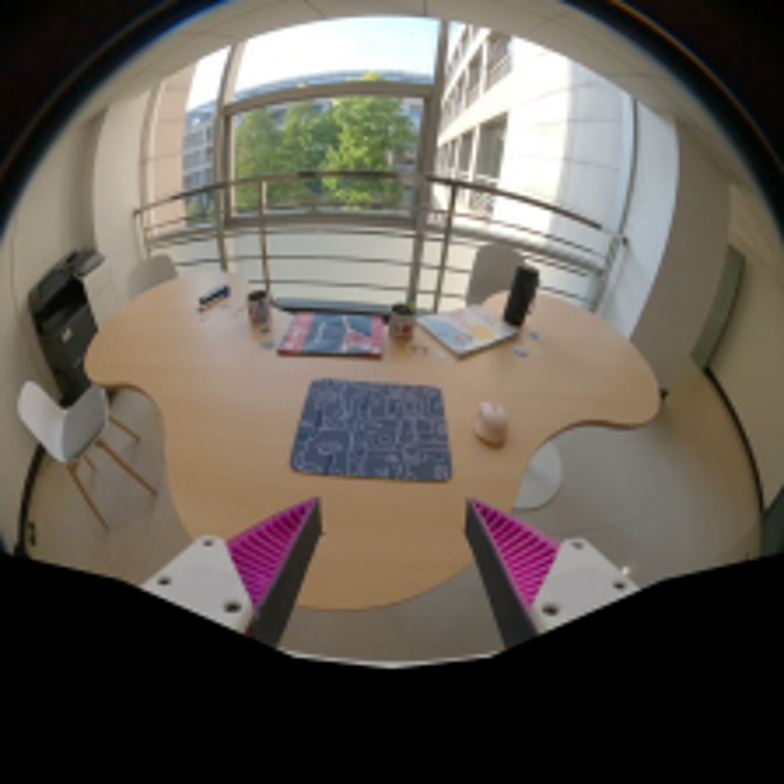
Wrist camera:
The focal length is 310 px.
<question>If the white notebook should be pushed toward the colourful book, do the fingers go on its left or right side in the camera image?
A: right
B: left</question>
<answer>A</answer>
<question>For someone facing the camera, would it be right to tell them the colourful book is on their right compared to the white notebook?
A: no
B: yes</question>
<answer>B</answer>
